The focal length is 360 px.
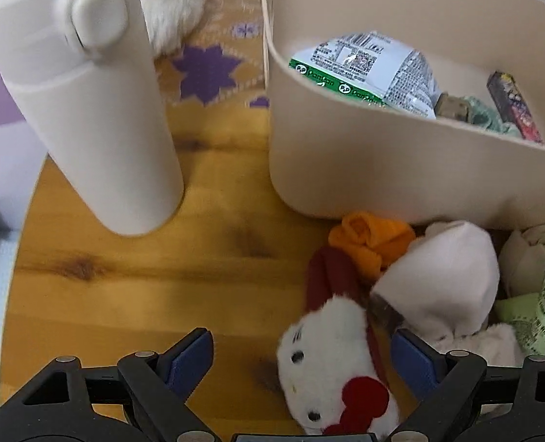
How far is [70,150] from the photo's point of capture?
0.150 m

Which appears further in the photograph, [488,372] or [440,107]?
[440,107]

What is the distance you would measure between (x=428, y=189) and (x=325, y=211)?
0.202 feet

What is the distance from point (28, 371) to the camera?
187 millimetres

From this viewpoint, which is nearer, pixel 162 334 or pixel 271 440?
pixel 271 440

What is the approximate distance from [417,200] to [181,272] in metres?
0.145

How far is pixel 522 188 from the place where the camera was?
15.5 centimetres

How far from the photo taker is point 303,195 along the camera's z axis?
20.3 centimetres

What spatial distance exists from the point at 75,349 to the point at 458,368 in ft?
0.705

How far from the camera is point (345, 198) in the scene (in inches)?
7.61

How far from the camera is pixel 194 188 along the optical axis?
248 millimetres

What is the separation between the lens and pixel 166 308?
0.686 ft

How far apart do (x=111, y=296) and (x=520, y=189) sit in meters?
0.248

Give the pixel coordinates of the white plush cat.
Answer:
[338, 375]

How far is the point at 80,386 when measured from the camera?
78 millimetres

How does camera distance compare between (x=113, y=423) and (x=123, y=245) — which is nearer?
(x=113, y=423)

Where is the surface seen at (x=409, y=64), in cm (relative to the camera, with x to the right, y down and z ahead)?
(9.9, -12.1, 24.1)

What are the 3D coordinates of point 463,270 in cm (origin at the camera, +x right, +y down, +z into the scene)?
(8.9, 2.2, 15.2)
